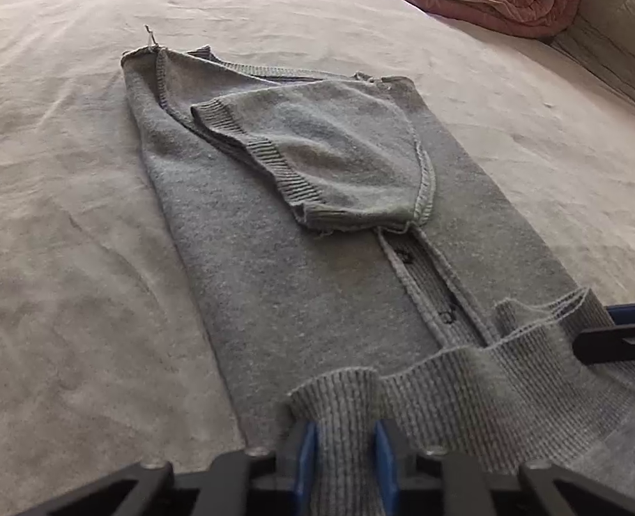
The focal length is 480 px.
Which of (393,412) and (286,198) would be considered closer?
(393,412)

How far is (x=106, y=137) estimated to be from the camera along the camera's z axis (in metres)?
0.276

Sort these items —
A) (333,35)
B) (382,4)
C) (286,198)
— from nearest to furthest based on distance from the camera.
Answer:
(286,198) < (333,35) < (382,4)

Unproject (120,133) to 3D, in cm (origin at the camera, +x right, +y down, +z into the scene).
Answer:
(-12.6, -8.3, 28.3)

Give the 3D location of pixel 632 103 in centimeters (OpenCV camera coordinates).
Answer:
(69.2, -37.3, 86.3)

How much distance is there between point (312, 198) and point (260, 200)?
2.7cm

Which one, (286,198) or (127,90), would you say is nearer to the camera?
(286,198)

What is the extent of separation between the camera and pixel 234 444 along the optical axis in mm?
156

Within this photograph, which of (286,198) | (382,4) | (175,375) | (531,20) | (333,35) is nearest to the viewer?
(175,375)

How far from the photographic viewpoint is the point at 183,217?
218 millimetres

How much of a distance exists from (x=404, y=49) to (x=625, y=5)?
809mm

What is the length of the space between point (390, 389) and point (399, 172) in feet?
0.530

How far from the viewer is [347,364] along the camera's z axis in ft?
0.611

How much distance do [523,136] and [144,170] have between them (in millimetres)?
393

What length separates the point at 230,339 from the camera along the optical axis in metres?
0.179

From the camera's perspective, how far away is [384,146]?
323mm

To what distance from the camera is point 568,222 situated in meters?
0.351

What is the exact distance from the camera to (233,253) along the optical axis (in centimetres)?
21.4

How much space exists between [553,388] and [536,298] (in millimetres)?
74

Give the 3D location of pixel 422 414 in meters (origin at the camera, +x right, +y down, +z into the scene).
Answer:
(0.038, 0.056, 0.163)

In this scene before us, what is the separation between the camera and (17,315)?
6.69 inches

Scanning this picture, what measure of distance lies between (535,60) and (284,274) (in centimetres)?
87.5

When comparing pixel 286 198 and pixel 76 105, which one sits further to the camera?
pixel 76 105
